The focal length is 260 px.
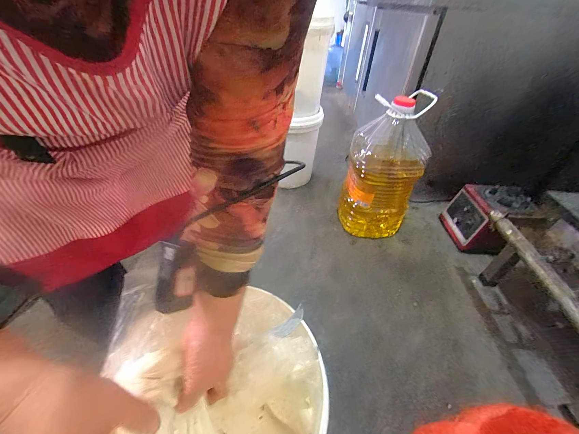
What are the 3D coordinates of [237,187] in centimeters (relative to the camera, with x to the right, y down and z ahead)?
(-5.2, -3.0, 25.7)

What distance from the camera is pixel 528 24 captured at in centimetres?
81.8

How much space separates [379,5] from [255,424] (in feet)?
5.486

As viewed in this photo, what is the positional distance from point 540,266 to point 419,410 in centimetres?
44.9

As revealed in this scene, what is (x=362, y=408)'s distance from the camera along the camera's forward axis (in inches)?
24.94

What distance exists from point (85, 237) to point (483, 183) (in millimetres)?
1271

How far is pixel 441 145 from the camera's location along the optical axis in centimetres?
118.6

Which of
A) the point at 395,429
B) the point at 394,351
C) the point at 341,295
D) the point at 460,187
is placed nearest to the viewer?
the point at 395,429

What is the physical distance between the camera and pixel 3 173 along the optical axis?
33.8 cm

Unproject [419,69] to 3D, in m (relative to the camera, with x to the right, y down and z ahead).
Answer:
(0.442, -0.504, 0.877)

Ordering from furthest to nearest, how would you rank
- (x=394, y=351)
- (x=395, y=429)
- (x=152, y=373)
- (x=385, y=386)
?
(x=394, y=351)
(x=385, y=386)
(x=395, y=429)
(x=152, y=373)

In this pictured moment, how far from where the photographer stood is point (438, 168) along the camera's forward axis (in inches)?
47.98

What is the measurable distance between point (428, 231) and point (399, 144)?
0.505 meters

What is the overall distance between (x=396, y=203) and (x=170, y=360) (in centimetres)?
99.8

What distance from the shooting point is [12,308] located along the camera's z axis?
0.599 feet

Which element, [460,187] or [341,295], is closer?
[341,295]

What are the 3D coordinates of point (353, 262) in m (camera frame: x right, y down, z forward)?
(0.246, 0.178, 0.995)

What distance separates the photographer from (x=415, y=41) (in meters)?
0.864

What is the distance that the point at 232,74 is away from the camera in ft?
0.655

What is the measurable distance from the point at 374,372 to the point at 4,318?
2.530 ft

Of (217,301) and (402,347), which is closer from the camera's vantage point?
(217,301)

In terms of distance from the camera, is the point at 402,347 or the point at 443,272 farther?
the point at 443,272

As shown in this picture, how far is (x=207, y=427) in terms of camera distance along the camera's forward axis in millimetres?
307
